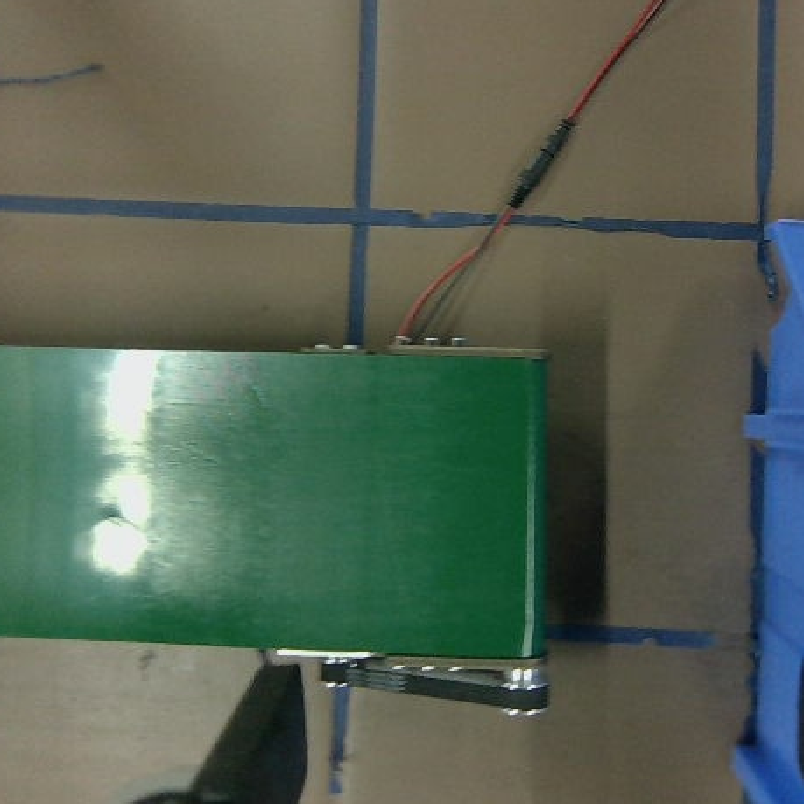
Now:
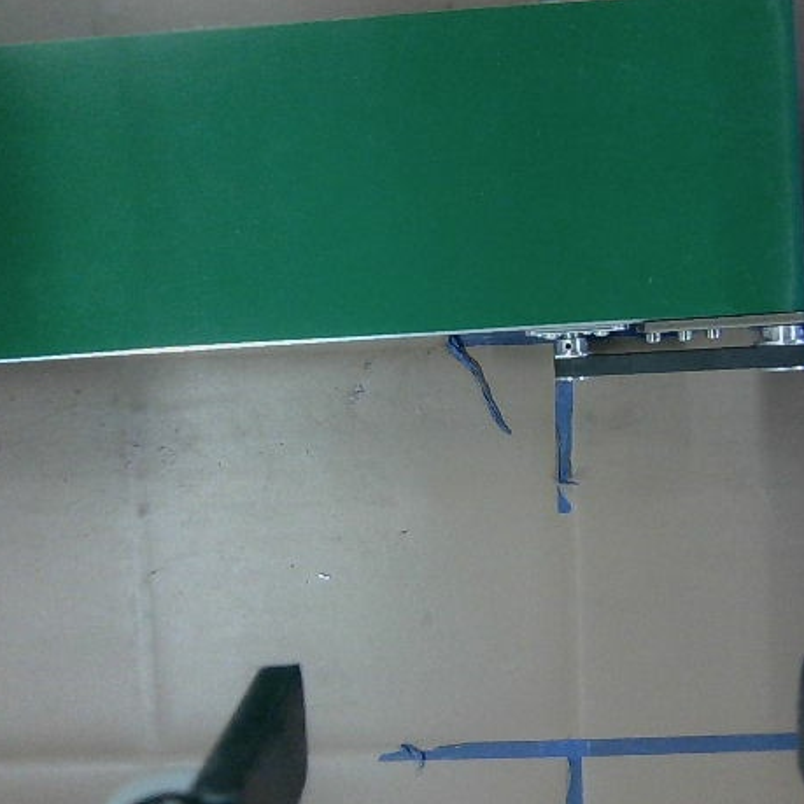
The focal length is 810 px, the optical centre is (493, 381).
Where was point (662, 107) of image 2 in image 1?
[417, 457]
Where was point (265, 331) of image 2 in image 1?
[35, 628]
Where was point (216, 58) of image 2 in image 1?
[19, 374]
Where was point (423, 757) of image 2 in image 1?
out of view
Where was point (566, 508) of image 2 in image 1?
[337, 790]
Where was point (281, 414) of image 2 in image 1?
[76, 671]
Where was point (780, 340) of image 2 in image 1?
[515, 683]
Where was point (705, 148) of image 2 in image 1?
[453, 497]
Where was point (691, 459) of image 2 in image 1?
[459, 754]
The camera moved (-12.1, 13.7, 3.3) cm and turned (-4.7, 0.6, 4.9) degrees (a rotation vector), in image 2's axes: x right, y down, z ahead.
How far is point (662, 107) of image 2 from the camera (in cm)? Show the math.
In image 1: (417, 457)
Lens distortion: small
With the camera's turn undone = (417, 457) rotated by (4.7, -0.6, -4.9) degrees = (413, 397)
Parallax in y = 397 - 107 = 290 px
Pixels from centre = 397 - 381 = 16 px
Depth = (focal length · move down - pixels from centre · move ahead) / parallax = (810 · 13.7 - 16 · 3.3) / 290 = (11097 - 52.8) / 290 = 11044.2 / 290 = 38.1 cm
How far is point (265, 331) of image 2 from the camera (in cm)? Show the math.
In image 1: (35, 628)
Lens distortion: small
With the camera's turn undone = (35, 628) rotated by (4.7, -0.6, -4.9) degrees = (54, 596)
Parallax in y = 596 - 331 = 265 px
Pixels from centre = 596 - 381 = 215 px
Depth = (focal length · move down - pixels from centre · move ahead) / parallax = (810 · 13.7 - 215 · 3.3) / 265 = (11097 - 709.5) / 265 = 10387.5 / 265 = 39.2 cm
